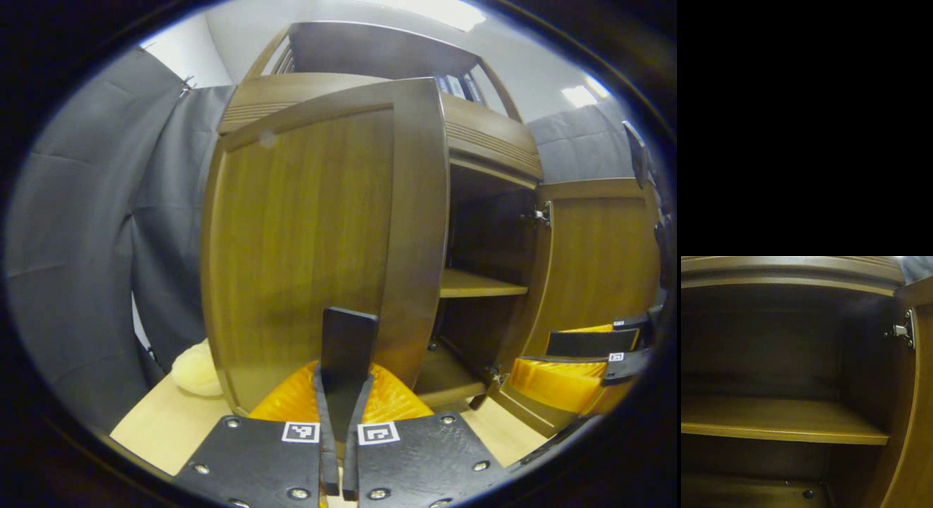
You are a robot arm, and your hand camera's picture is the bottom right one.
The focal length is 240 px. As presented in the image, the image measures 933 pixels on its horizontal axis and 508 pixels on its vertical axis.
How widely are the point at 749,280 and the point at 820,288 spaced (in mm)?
95

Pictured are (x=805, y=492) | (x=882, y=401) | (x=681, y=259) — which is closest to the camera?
(x=681, y=259)

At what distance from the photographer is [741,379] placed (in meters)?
0.617

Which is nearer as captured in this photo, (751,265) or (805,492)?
(751,265)

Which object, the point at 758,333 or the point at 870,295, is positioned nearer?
the point at 870,295

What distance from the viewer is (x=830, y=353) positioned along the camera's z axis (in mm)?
646

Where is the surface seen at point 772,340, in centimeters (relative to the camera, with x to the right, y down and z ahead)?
(-8.6, -12.4, 62.2)

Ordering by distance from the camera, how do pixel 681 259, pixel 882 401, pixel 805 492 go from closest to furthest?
pixel 681 259 < pixel 882 401 < pixel 805 492

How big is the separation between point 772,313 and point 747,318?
0.069 meters

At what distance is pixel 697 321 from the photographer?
1.927 feet

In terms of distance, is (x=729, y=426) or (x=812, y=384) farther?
(x=812, y=384)

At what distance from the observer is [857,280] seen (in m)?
0.297

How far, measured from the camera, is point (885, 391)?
35.9 cm

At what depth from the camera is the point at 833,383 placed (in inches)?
25.67

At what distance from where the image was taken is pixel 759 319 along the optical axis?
0.614 m

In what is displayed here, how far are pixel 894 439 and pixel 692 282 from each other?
0.351 m

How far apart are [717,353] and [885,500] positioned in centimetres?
54.6

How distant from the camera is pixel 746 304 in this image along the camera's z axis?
0.459 meters

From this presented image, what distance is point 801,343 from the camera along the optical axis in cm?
63.3

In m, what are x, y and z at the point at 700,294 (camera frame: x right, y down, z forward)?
(-0.146, -0.161, 0.323)

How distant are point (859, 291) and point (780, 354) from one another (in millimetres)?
359

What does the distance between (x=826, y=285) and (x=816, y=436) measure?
223 millimetres

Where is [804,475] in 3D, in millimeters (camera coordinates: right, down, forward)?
(7, 313, 677)
